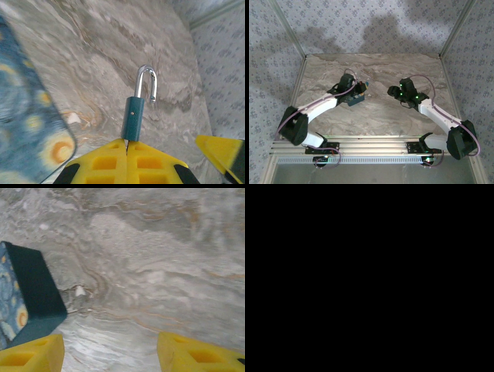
> What lateral correction lines the TCP up with the box at (26, 290)?
13.1 centimeters to the left.
> Give the depth of the box at (26, 290) relative to the camera.
26.6 centimeters.
